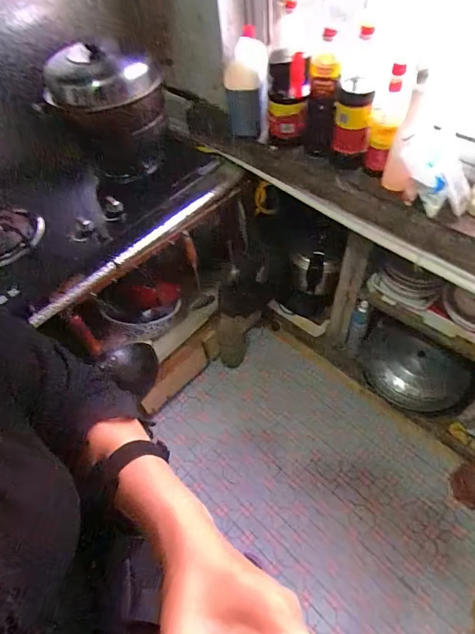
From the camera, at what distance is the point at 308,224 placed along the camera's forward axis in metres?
1.193

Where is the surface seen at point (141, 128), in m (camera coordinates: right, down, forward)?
(-0.229, -0.448, 0.939)

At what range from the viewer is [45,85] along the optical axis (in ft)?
2.963

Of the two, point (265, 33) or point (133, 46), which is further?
point (133, 46)

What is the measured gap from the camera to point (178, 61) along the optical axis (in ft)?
3.663

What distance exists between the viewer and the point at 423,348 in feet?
4.256

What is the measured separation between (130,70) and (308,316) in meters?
1.007

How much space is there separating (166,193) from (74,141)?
25.3 centimetres

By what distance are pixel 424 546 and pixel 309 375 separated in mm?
667

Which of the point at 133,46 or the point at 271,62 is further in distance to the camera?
the point at 133,46

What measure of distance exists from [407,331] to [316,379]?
0.410 m

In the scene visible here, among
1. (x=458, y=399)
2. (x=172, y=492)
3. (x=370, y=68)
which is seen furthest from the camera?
(x=458, y=399)

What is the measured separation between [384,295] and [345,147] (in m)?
0.537

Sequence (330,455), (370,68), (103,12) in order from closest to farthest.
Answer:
(370,68) → (103,12) → (330,455)

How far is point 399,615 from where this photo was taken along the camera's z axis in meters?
1.178

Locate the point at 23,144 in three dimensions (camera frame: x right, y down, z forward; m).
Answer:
(-0.540, -0.434, 0.996)

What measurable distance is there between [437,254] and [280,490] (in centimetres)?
96.2

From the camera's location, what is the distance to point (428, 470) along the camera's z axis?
4.342 feet

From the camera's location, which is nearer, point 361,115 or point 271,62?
point 361,115

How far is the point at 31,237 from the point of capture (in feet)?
3.031

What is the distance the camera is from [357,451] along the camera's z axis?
1428mm

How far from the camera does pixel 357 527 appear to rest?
131.3cm

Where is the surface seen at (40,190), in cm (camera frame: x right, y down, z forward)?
(-52.7, -33.7, 105.4)
